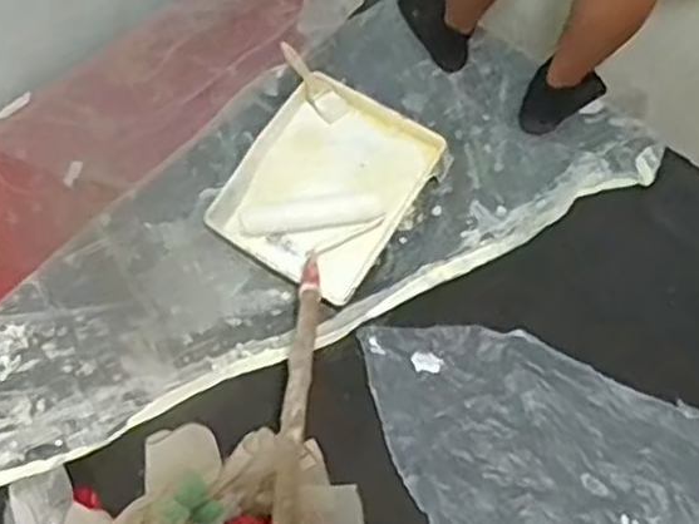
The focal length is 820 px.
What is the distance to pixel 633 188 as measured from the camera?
4.699 ft

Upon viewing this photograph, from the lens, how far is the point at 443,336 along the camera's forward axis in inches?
53.43

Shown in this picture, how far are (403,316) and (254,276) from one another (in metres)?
0.264

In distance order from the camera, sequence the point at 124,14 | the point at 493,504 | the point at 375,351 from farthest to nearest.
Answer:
1. the point at 124,14
2. the point at 375,351
3. the point at 493,504

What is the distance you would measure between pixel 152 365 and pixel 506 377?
56.4 centimetres

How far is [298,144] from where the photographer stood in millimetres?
1492

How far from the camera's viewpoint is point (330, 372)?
1338 millimetres

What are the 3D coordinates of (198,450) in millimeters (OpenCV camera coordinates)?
(-196, 245, 1059)

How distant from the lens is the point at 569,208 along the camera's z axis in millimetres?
1417

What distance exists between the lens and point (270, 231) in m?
1.450

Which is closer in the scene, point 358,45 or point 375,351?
point 375,351

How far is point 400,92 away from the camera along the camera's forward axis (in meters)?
1.575

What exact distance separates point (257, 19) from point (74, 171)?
1.781 feet

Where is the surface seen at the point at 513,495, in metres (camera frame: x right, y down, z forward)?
(0.245, 0.349, 1.233)

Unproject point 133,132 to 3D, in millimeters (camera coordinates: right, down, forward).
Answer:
(-430, -259, 1618)

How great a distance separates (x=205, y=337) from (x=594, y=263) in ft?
2.255

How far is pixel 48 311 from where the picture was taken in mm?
1331

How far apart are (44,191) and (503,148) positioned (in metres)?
0.883

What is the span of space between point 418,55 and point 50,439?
3.138 feet

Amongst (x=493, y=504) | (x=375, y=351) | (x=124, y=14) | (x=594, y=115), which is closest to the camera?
(x=493, y=504)

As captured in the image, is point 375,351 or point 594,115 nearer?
point 375,351

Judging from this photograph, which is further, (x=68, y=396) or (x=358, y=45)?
(x=358, y=45)

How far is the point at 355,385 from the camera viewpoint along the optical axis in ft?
4.374
